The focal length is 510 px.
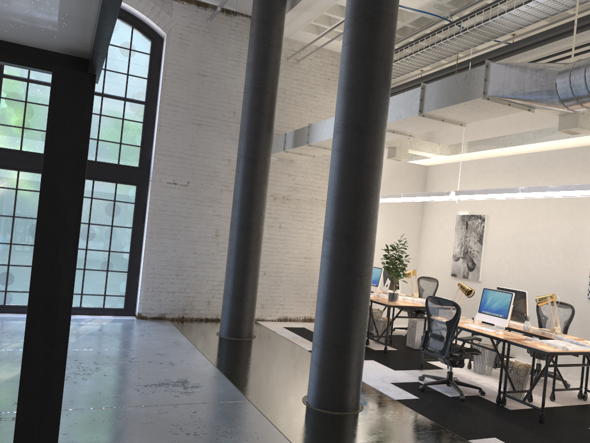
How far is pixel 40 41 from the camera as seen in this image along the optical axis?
6.52 feet

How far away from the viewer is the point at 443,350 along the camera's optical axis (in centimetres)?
579

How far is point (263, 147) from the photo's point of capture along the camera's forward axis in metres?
7.73

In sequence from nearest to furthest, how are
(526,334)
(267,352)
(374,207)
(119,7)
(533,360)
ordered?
1. (119,7)
2. (374,207)
3. (533,360)
4. (526,334)
5. (267,352)

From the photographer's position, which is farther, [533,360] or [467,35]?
[467,35]

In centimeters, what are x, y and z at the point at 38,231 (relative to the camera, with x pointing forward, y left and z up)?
(197, 99, -1)

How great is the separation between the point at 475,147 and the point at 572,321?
2900 mm

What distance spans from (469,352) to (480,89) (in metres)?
2.94

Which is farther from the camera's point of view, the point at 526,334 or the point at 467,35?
the point at 467,35

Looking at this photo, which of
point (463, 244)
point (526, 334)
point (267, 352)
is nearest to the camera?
point (526, 334)

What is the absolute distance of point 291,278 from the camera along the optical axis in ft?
31.4

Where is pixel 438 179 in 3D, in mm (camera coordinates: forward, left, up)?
(10415, -2931, 1013)

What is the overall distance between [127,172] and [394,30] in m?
5.25

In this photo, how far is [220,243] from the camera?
8.97 metres

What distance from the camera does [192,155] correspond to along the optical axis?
872 cm

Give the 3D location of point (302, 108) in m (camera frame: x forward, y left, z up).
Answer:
(9.55, -0.15, 2.25)

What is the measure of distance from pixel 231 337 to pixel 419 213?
5103mm

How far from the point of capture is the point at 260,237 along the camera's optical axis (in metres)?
7.81

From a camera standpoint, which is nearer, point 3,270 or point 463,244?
point 3,270

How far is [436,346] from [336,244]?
7.09 feet

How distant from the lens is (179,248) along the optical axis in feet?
28.4

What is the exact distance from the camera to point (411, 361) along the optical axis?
7.27 m

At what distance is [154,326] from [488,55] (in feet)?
21.1
